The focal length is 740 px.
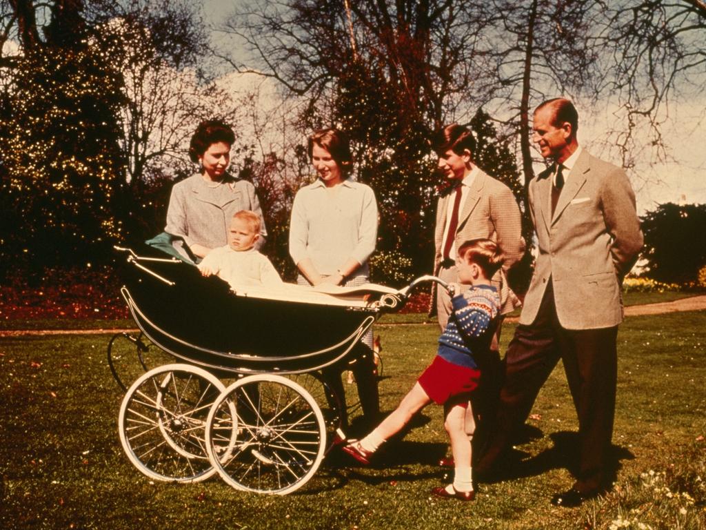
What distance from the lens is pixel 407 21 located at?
1072 inches

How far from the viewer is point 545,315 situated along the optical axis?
4.27 metres

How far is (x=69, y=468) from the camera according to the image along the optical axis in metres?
4.43

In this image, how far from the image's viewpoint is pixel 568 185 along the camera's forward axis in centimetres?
410

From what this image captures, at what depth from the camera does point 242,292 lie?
3984 mm

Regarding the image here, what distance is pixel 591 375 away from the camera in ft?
13.3

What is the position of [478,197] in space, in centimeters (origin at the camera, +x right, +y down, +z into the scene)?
(77, -42, 459)

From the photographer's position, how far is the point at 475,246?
4137mm

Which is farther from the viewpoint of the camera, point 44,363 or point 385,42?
point 385,42

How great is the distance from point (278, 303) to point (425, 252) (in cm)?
1857

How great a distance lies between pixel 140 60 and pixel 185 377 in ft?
60.9

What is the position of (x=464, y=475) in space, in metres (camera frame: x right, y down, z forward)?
(0.61, 1.16, 4.09)

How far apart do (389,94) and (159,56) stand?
6989mm

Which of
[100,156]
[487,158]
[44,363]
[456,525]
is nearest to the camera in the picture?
[456,525]

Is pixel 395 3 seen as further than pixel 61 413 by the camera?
Yes

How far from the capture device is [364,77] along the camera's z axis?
21.2 meters

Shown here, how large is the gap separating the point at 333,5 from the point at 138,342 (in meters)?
24.3

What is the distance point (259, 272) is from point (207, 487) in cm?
128

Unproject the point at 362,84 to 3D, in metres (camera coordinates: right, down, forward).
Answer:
(0.26, -5.08, 20.92)

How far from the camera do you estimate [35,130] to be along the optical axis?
20.4 meters

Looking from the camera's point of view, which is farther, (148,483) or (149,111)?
(149,111)

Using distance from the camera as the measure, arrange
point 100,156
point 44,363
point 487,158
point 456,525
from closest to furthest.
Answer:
point 456,525 → point 44,363 → point 100,156 → point 487,158

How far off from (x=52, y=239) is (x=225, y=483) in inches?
720
